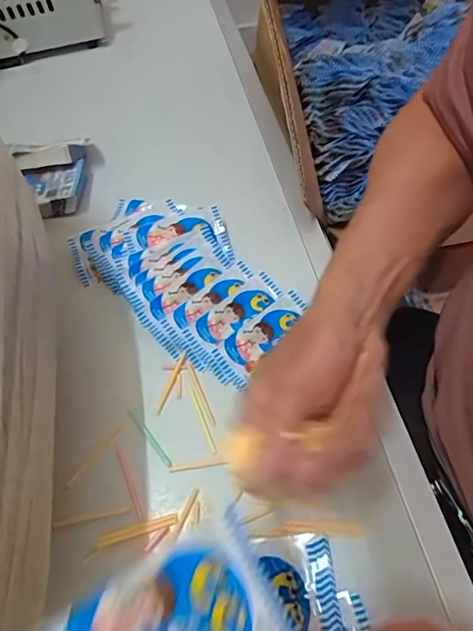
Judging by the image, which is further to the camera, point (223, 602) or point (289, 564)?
point (289, 564)

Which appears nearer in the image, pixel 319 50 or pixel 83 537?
pixel 83 537

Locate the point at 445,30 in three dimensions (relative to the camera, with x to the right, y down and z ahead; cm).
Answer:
(27.7, -37.9, 57.7)

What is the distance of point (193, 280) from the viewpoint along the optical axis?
451 mm

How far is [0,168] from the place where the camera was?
314 millimetres

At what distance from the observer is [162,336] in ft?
1.42

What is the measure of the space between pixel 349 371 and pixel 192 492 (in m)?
0.17

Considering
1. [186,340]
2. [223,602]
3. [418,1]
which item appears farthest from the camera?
[418,1]

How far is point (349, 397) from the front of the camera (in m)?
0.29

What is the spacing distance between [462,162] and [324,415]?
0.22 meters

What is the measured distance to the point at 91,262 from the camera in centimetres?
48.8

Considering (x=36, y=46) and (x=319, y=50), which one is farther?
(x=36, y=46)

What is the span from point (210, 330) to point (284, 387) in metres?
0.16

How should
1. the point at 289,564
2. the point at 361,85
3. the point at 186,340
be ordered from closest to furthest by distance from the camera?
1. the point at 289,564
2. the point at 186,340
3. the point at 361,85

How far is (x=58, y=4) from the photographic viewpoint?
27.50 inches

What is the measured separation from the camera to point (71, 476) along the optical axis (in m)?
0.39

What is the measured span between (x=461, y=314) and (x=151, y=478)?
0.896 feet

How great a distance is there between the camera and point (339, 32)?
0.69 meters

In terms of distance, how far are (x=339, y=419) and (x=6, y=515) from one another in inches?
7.50

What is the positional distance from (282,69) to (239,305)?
253 mm

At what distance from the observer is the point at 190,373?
1.397 feet

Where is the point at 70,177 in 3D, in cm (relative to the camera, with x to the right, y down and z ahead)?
(-20.2, -17.1, 54.9)

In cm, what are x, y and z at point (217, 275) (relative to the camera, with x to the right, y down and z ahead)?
(-1.9, -4.2, 45.5)
